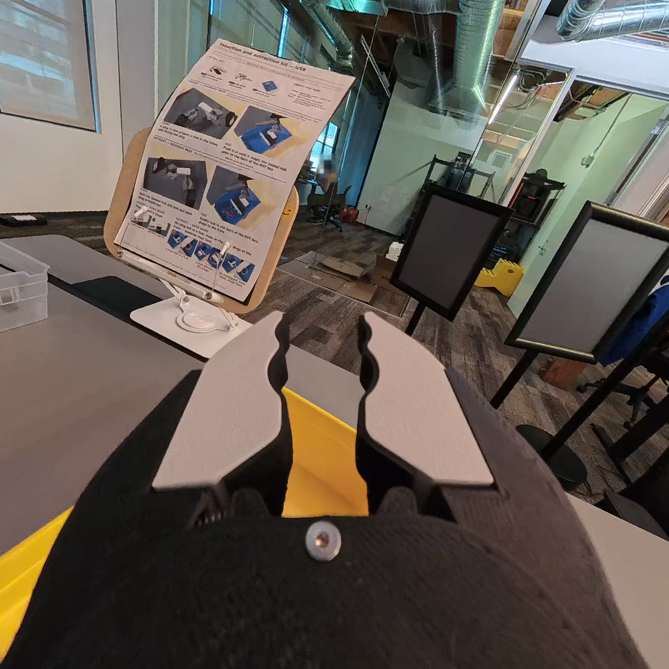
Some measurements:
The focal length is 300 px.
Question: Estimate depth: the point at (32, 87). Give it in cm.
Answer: 223 cm

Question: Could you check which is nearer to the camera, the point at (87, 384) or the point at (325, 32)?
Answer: The point at (87, 384)

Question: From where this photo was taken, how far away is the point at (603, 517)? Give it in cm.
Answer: 56 cm

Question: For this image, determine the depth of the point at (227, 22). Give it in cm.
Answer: 353 cm

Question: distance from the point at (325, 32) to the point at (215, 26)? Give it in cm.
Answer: 174 cm

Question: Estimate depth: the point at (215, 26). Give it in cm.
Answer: 342 cm

